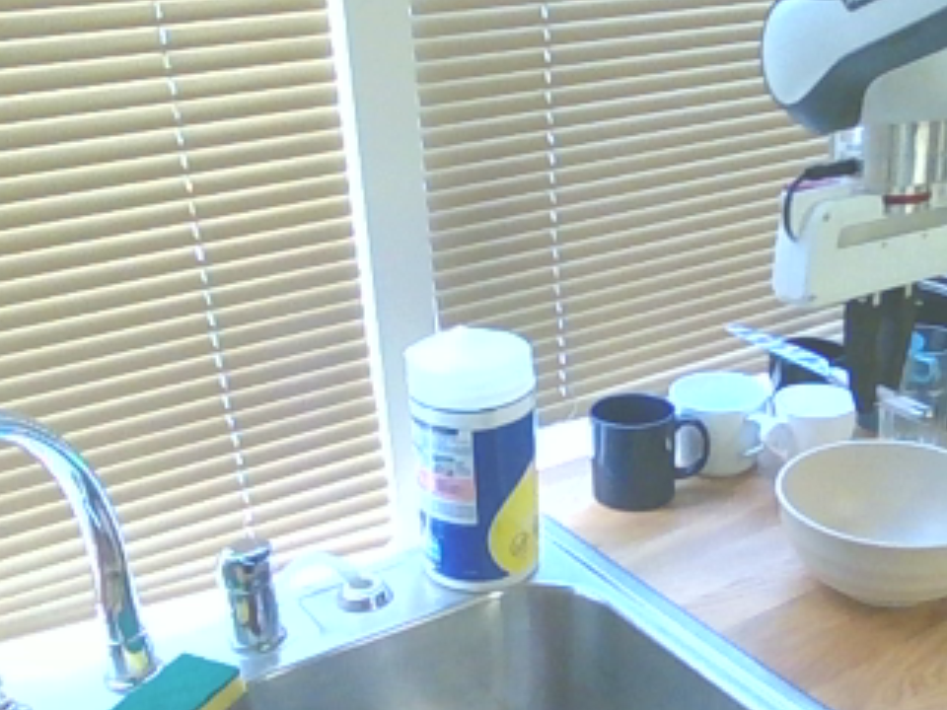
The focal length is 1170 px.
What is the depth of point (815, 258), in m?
0.808
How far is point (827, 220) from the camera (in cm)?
80.4
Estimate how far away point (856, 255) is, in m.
0.830
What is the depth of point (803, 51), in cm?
68.6
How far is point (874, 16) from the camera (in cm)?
63.0
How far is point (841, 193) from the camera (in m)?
0.812
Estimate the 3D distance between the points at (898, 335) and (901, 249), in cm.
7.0
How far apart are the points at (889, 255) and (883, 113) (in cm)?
16.3
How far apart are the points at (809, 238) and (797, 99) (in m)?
0.123
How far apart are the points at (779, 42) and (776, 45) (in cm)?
0.3
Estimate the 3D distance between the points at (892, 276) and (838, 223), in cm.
7.5
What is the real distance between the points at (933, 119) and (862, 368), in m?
0.221
